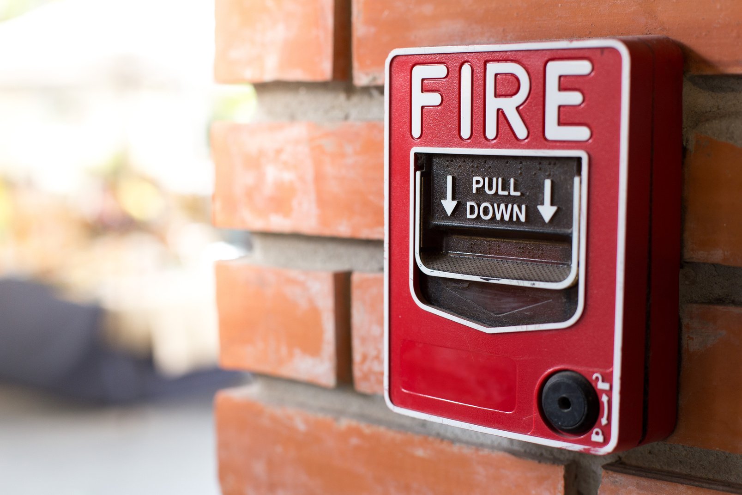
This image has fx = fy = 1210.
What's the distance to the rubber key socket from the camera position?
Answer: Maybe 35.0 centimeters.
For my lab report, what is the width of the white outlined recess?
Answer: I'd say 5.2 centimeters.
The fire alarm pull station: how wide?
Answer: Close to 8.5 centimeters.
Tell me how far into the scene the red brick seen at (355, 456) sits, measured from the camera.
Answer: I'd say 45.1 centimeters.
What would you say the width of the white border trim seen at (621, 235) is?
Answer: It's about 6.7 centimeters across.
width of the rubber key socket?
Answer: Around 1.9 centimeters, I'd say.
